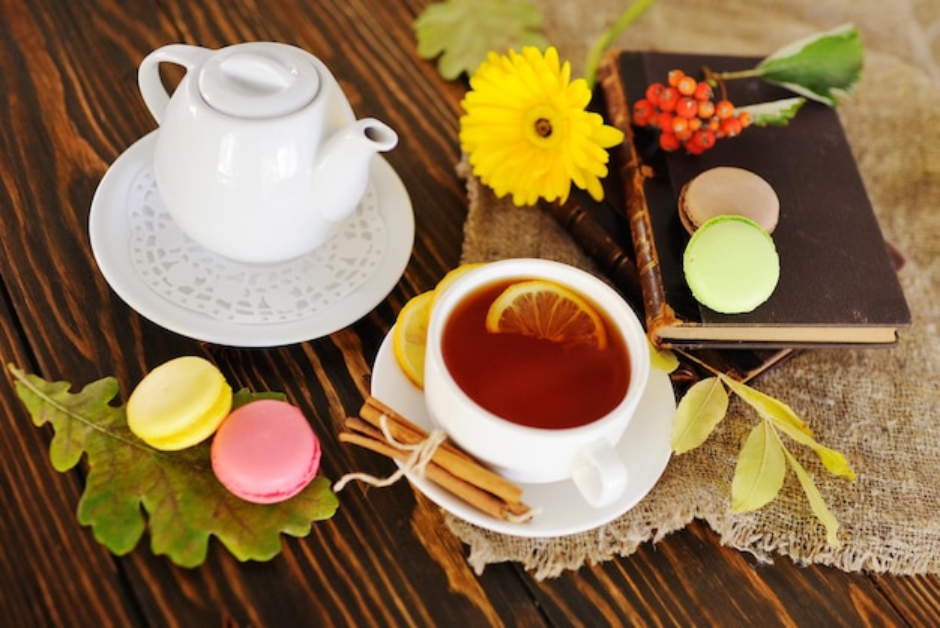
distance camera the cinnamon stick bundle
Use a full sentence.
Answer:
Looking through the camera, the cinnamon stick bundle is about 61.0cm away.
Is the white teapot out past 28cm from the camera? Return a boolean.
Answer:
True
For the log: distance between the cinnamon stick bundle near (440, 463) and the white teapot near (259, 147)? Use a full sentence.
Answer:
The cinnamon stick bundle near (440, 463) and the white teapot near (259, 147) sit about 16.2cm from each other.
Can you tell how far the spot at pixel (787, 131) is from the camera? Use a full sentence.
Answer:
The estimated depth of the spot at pixel (787, 131) from the camera is 76.7cm.
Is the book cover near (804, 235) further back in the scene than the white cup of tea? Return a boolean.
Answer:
True
